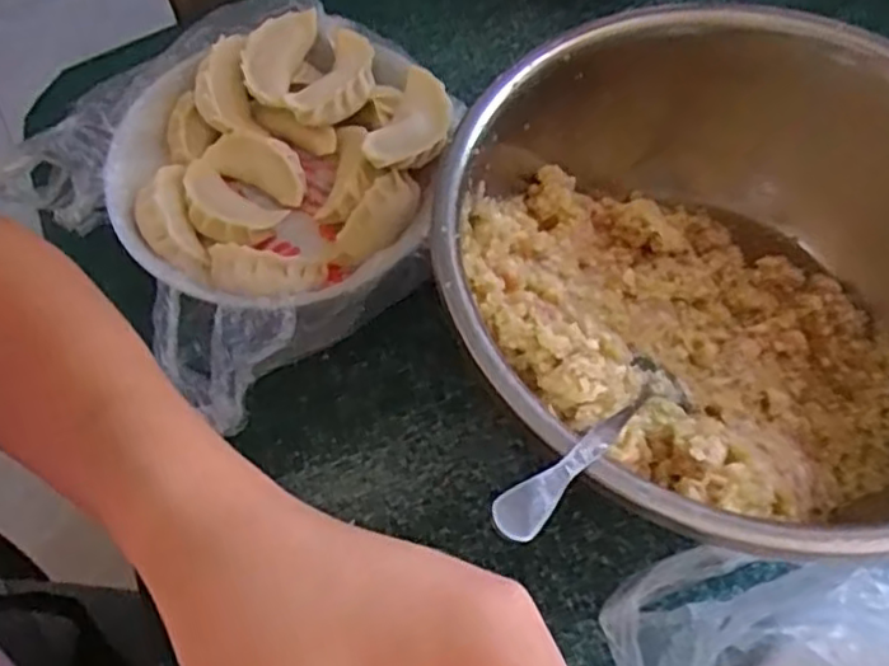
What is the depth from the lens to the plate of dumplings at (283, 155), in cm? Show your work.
Edge pixels: (110, 147), (446, 147)
True size parallel to the image plane ≈ 19.0 cm
Apparent size = 446 - 110 = 336 px
Focal length ≈ 810 px
Depth = focal length * true size / apparent size = 810 * 19.0 / 336 = 45.8 cm
